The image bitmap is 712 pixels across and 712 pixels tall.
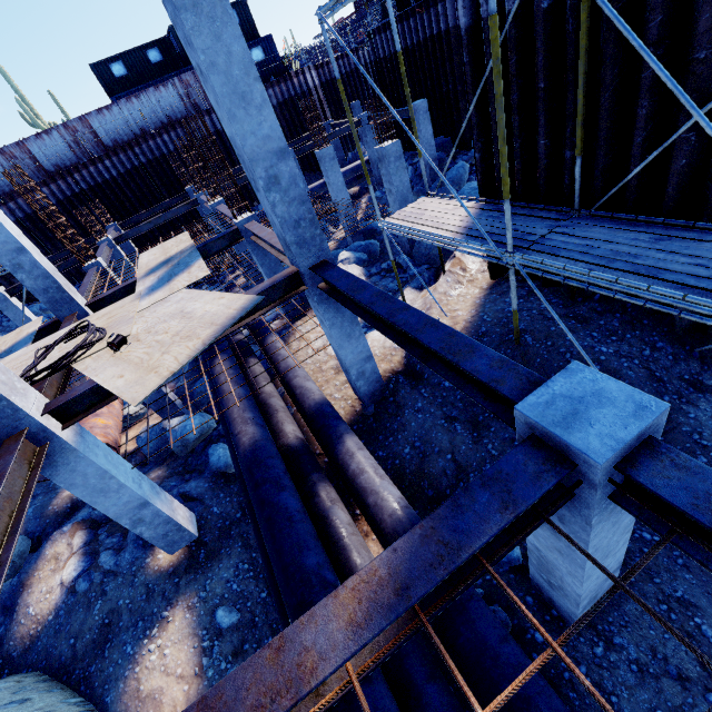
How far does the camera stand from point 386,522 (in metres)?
5.08

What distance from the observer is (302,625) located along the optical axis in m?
2.02

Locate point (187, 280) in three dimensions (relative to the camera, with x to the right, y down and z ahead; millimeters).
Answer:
(-3590, -1599, 7582)

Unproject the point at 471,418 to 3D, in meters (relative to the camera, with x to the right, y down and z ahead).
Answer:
(2.23, 1.22, 6.89)

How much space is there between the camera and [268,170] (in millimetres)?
5082

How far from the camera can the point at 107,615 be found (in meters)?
6.94

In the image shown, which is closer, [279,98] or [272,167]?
[272,167]

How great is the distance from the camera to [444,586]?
2.24 metres

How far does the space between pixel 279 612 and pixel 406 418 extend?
406 centimetres

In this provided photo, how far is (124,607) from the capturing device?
275 inches

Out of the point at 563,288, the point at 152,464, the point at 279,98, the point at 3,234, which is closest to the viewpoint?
the point at 563,288

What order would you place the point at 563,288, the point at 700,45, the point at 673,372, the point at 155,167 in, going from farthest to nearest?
1. the point at 155,167
2. the point at 563,288
3. the point at 673,372
4. the point at 700,45

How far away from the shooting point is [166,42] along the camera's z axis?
27.0 metres

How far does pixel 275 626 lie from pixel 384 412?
14.8 ft

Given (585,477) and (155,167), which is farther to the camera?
(155,167)

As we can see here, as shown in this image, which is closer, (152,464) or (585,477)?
(585,477)

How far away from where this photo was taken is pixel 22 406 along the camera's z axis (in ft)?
16.3

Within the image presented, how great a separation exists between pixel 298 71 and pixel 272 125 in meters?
27.0

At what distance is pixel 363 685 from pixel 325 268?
202 inches

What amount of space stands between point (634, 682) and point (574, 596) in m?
1.27

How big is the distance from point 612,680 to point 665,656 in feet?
1.99

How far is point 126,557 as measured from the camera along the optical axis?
7836mm

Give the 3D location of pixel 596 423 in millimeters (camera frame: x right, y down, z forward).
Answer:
(1473, 412, 2178)
